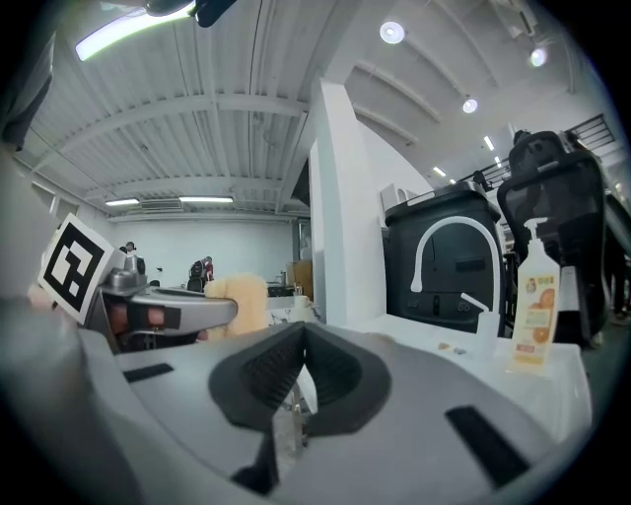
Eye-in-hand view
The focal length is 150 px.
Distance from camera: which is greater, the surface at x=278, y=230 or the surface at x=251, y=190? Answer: The surface at x=278, y=230.
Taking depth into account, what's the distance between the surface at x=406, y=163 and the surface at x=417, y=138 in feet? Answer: 12.7 ft.
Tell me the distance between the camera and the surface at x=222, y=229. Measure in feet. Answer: 12.7 ft.
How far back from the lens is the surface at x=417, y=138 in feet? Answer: 13.9 ft.
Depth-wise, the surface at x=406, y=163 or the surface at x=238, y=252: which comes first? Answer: The surface at x=406, y=163.
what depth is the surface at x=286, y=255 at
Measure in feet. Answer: 13.5 ft.
